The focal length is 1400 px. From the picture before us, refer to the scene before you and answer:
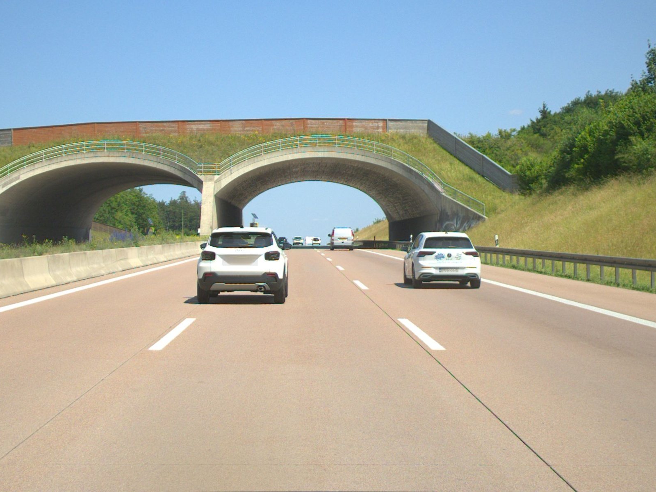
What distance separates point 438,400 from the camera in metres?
12.2

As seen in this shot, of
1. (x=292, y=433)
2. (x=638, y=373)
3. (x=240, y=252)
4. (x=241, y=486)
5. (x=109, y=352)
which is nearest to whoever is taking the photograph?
(x=241, y=486)

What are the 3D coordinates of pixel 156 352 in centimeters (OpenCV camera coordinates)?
(-202, 125, 1652)

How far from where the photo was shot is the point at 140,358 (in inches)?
625

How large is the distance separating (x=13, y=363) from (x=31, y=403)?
3.41m

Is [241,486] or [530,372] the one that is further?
[530,372]

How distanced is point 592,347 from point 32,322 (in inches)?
340

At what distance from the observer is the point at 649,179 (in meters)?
76.4

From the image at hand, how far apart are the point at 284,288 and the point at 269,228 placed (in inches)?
44.6

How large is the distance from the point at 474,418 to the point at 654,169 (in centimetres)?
6845

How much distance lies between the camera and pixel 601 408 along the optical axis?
1183 cm

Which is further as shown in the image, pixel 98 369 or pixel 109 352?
pixel 109 352

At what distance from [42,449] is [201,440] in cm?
110

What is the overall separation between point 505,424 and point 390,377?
3348mm

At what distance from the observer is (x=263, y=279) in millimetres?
25742

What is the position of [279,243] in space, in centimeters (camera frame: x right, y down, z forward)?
(-90, -5, 2584)

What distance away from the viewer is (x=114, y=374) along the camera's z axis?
46.4ft

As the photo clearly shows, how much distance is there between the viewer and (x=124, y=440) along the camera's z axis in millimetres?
9914

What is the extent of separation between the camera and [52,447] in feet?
31.2

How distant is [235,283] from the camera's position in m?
25.7

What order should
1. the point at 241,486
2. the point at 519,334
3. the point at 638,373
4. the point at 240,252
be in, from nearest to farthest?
the point at 241,486
the point at 638,373
the point at 519,334
the point at 240,252

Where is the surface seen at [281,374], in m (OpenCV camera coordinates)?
(-0.47, 1.29, 14.19)

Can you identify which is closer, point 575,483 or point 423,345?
point 575,483
